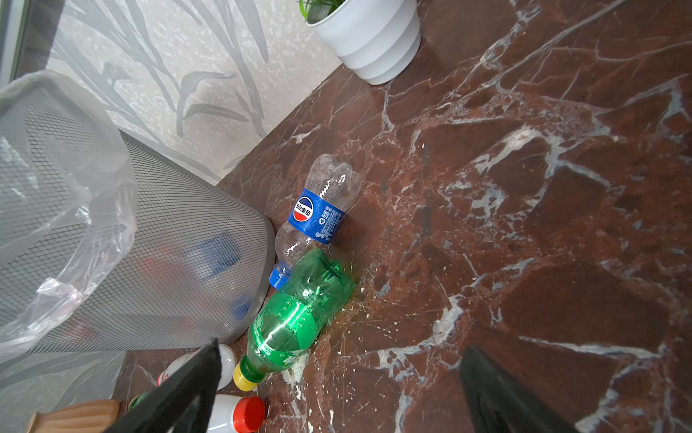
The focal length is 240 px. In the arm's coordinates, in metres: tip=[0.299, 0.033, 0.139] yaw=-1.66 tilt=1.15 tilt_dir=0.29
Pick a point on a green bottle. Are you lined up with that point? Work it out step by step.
Green bottle: at (296, 318)
Going straight down, the gripper lands at: (445, 366)
Error right in the picture ~ -0.112 m
Error up in the picture ~ 0.038 m
Picture right, in the arm's axes = (cos(yaw), sin(yaw)) = (cos(-1.66), sin(-1.66)) = (-0.089, -0.996)
Picture up, in the arm's axes = (-sin(yaw), cos(yaw)) = (0.996, -0.089)
Move = error right * picture right + error up * picture up = -0.112 * (-0.089, -0.996) + 0.038 * (0.996, -0.089) = (0.048, 0.108) m
Goal = tip + move = (0.299, 0.033) + (0.048, 0.108) = (0.347, 0.141) m
Length of the move = sqrt(0.048**2 + 0.108**2) = 0.118 m
Lined up (within 0.02 m)? 0.118 >= 0.02, so no
